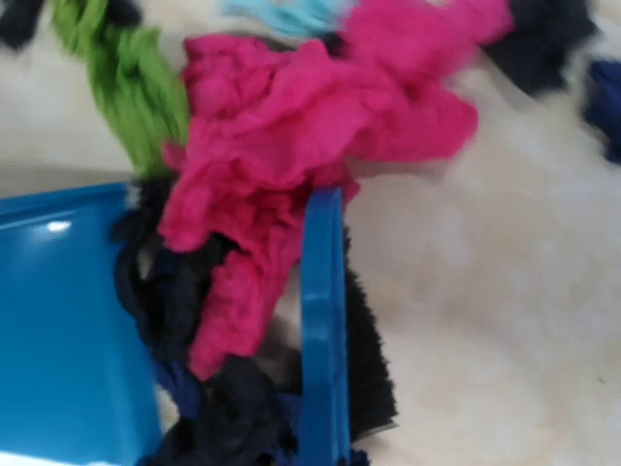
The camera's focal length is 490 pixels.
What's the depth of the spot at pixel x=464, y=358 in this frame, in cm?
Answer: 20.3 centimeters
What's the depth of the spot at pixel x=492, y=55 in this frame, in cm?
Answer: 19.8 centimeters
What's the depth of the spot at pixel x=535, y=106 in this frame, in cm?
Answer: 20.8 centimeters
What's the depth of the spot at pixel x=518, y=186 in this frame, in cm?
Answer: 20.6 centimeters
